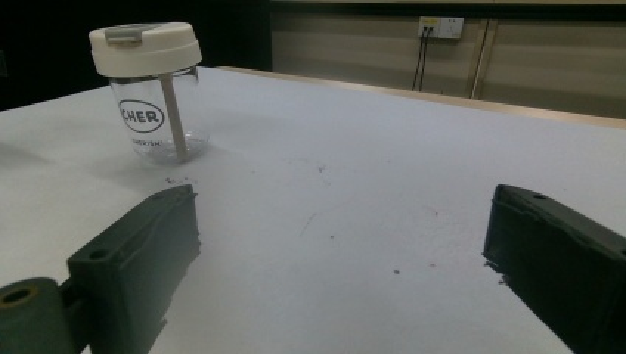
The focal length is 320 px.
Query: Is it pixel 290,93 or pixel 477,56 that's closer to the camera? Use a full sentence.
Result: Between pixel 290,93 and pixel 477,56, the one more in the foreground is pixel 290,93.
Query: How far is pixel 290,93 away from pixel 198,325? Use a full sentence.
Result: The segment joining pixel 290,93 and pixel 198,325 has a length of 36.6 cm.
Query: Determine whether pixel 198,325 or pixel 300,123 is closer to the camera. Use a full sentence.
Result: Looking at pixel 198,325 and pixel 300,123, what sits nearer the lens is pixel 198,325.
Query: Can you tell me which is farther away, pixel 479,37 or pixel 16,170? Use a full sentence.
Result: Between pixel 479,37 and pixel 16,170, the one lying at greater depth is pixel 479,37.
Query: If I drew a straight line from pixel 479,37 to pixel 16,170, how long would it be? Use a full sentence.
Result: Measured point to point, pixel 479,37 and pixel 16,170 are 148.0 cm apart.
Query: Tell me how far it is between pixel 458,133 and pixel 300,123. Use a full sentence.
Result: Taking depth into account, pixel 458,133 and pixel 300,123 are 17.2 cm apart.
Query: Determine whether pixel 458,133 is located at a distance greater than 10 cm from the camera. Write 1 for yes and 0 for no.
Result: 1
